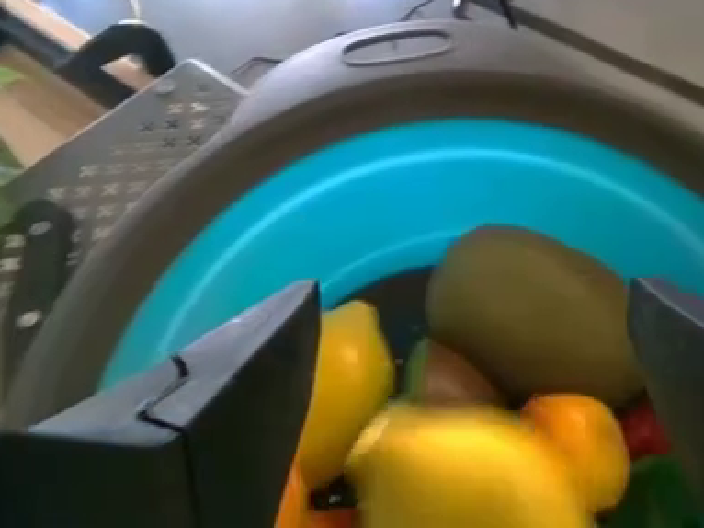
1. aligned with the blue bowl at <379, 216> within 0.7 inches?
No.
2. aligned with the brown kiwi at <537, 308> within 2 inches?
Yes.
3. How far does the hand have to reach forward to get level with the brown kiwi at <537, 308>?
Approximately 49 millimetres.
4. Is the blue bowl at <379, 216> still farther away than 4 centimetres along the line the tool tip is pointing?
Yes.
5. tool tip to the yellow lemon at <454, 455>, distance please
Approximately 34 millimetres.
